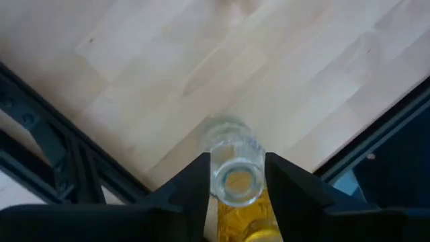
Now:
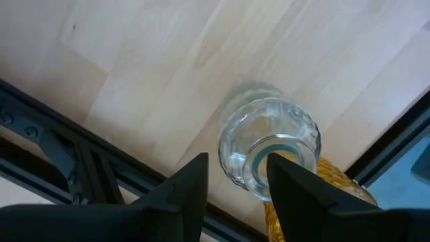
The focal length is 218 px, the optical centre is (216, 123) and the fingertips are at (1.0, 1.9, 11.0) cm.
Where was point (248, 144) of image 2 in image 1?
[221, 163]
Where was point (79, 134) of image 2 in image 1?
[69, 129]
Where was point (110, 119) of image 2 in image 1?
[100, 121]
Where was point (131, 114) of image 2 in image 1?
[120, 120]
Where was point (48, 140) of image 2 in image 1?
[42, 128]
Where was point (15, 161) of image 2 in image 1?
[2, 145]
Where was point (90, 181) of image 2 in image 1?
[76, 171]
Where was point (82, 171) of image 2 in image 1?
[70, 161]
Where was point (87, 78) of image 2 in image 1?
[88, 83]
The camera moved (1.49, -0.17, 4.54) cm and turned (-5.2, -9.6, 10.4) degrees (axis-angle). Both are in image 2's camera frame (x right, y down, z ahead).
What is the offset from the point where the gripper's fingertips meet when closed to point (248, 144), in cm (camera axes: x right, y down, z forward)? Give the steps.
Match in image 1: (221, 163)
Lens distortion: small, but the shift is too small to rely on once the turn is undone
Depth by eye ≈ 12.1 cm
Right of the camera = (x - centre x) * depth / focal length = (248 - 216) * 12.1 / 218 = 1.8 cm
Down from the camera = (y - centre y) * depth / focal length = (144 - 123) * 12.1 / 218 = 1.2 cm
From the fingertips = (right, down, depth) - fingertips = (1.8, 1.2, 12.1) - (1.0, 1.9, 11.0) = (0.8, -0.7, 1.1) cm
Between the fingers? maybe
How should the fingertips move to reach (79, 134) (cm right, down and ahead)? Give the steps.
Match in image 1: (69, 129)
Lens distortion: small
Corrected for the turn = (69, 129) rotated by (5.2, 9.6, -10.4) degrees = (119, 131)
Shift in x = 119 - 79 = 40 px
Pixels from centre = 119 - 216 = -97 px
Depth = (focal length * move right - pixels from centre * move ahead) / shift = (218 * 1.49 - (-97) * 4.54) / 40 = (324.82 - (-440.38)) / 40 = 765.2 / 40 = 19.1 cm
Right of the camera = (x - centre x) * depth / focal length = (79 - 216) * 19.1 / 218 = -12.0 cm
Down from the camera = (y - centre y) * depth / focal length = (134 - 123) * 19.1 / 218 = 1.0 cm
From the fingertips = (right, down, depth) - fingertips = (-12.0, 1.0, 19.1) - (1.0, 1.9, 11.0) = (-13.0, -0.9, 8.1) cm
Between the fingers? no
